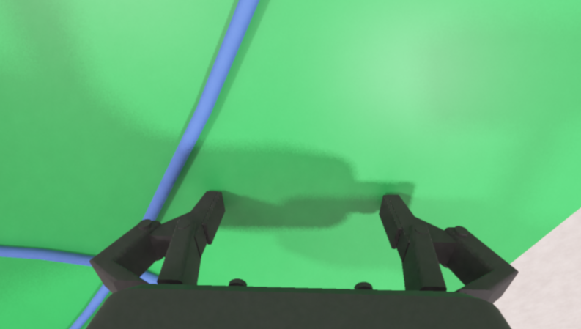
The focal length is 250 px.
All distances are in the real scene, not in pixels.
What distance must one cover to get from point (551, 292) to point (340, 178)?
222.8cm

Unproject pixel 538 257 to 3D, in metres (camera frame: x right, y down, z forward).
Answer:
(1.361, 0.510, 1.318)

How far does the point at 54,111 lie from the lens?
0.104 metres

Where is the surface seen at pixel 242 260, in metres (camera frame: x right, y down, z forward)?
(-0.028, 0.057, 0.148)

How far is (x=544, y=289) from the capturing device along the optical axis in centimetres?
145.8

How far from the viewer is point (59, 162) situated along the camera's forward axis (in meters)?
0.116

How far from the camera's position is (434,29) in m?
0.083

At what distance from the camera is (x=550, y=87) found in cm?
9.1

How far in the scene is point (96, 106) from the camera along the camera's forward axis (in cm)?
10.2

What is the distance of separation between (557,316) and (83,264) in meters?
2.586

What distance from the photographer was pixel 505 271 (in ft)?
0.254

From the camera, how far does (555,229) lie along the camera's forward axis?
3.969ft

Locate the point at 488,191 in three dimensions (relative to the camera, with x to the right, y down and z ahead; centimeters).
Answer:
(9.6, 1.3, 11.7)

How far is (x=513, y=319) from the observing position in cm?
163.4

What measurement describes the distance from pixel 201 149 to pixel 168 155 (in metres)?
0.016
